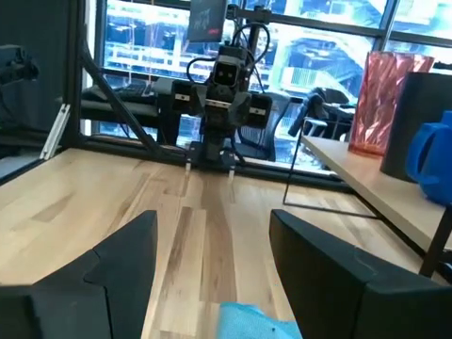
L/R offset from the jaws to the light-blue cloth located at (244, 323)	right: 4.6 cm
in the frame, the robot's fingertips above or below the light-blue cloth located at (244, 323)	above
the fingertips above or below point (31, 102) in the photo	below
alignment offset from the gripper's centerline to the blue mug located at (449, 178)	right: 24.7 cm and down: 5.6 cm
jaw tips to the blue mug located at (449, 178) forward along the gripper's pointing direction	18.0 cm
